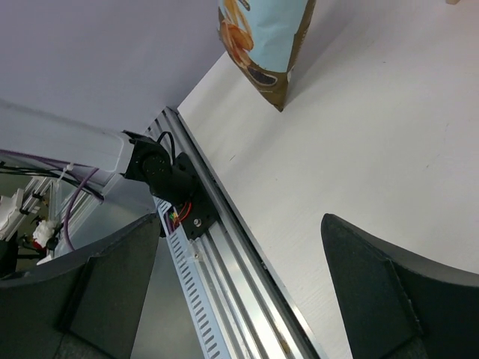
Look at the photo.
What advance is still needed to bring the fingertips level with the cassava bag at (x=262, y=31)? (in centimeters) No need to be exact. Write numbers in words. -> Twenty-eight centimetres
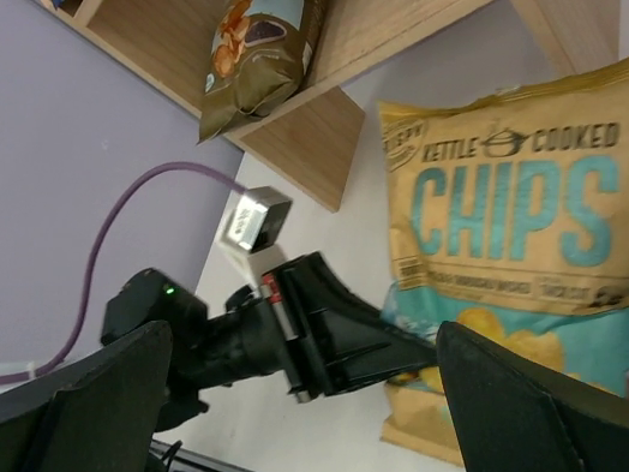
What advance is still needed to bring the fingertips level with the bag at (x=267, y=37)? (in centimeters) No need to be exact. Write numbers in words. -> Forty-two centimetres
